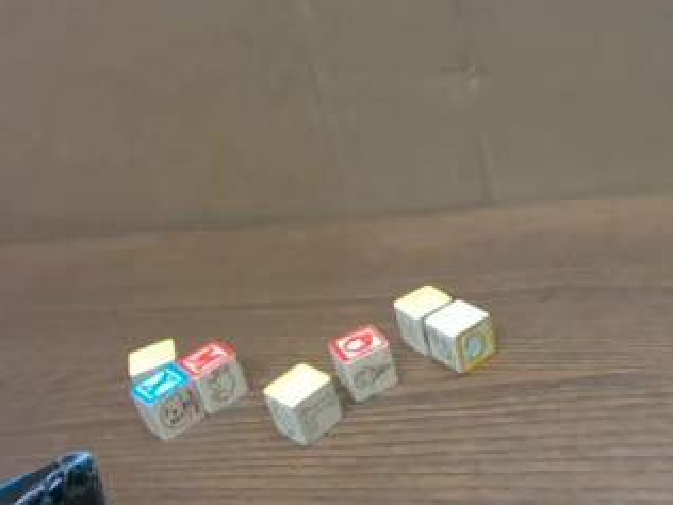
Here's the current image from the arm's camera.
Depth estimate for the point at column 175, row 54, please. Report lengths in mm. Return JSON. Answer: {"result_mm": 705}
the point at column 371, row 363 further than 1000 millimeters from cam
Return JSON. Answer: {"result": false}
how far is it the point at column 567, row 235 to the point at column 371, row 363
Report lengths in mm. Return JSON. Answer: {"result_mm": 224}
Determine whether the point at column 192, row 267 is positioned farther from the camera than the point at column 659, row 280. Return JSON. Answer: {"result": true}
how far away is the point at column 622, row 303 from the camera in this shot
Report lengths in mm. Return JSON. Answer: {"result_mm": 440}
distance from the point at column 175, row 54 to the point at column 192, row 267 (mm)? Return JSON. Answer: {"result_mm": 211}
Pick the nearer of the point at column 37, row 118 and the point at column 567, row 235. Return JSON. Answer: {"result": "point at column 567, row 235"}
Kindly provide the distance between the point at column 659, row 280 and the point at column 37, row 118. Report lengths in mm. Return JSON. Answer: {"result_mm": 689}
